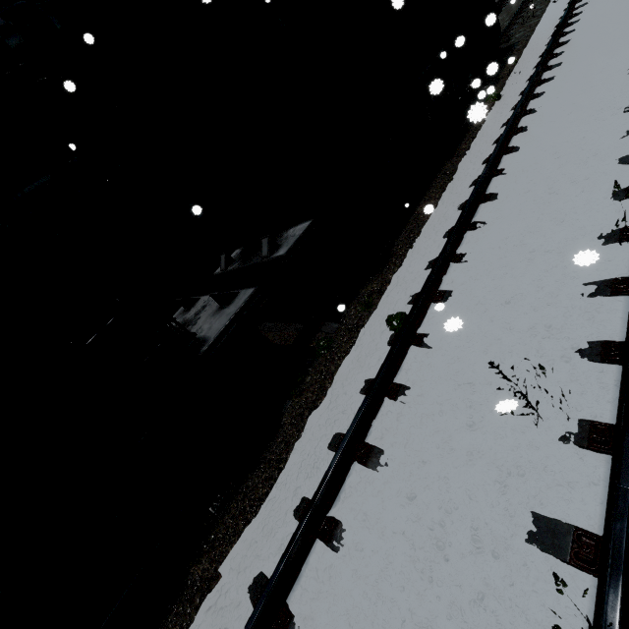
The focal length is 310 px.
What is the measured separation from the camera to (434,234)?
554 cm

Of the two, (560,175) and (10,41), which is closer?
(560,175)

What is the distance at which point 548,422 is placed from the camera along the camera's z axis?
2.51 meters

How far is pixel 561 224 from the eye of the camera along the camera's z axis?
3.91 m

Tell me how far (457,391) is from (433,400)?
0.82 feet

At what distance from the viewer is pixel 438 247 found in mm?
5125

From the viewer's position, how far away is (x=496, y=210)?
4832 millimetres

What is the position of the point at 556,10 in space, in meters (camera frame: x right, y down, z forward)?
(8.43, -10.59, 10.95)

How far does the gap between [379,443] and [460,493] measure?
89cm

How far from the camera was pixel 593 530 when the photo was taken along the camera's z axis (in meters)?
1.96

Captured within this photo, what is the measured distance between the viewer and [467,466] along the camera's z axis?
2.65 m

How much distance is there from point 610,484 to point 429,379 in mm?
1606

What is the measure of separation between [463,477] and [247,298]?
3198 millimetres

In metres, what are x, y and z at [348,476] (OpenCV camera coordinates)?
(0.35, 1.66, 3.22)

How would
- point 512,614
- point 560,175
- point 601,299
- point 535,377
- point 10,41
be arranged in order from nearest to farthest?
point 512,614
point 535,377
point 601,299
point 560,175
point 10,41

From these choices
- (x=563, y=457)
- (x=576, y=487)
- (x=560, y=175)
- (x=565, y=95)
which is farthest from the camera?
(x=565, y=95)

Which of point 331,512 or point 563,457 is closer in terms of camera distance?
point 563,457

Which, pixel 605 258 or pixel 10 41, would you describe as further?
pixel 10 41

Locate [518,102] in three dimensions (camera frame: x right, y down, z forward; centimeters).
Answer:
(437, -454, 674)

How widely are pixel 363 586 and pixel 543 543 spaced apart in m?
1.36

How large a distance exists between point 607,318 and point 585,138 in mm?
3781

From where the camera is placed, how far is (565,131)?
5.29 metres

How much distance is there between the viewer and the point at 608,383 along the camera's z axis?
246cm
